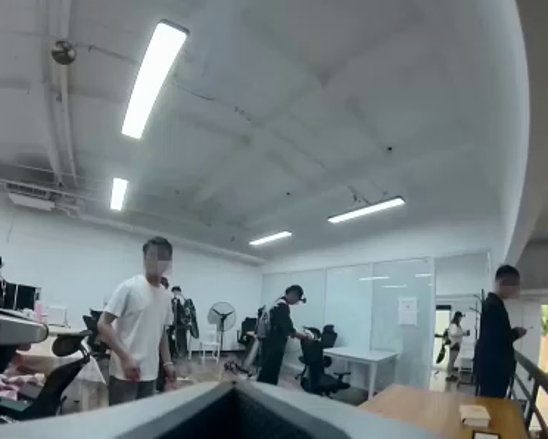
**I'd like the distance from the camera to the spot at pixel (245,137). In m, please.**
3.339 m or so.

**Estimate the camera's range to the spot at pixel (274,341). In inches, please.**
About 89.8 in.

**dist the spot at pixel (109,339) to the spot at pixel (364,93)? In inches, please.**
I'd say 134.7 in.

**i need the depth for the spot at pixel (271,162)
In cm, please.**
Estimated at 387.2 cm.

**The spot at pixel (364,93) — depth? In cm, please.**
I'd say 257.1 cm.

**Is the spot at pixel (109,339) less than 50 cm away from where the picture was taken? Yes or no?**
No.

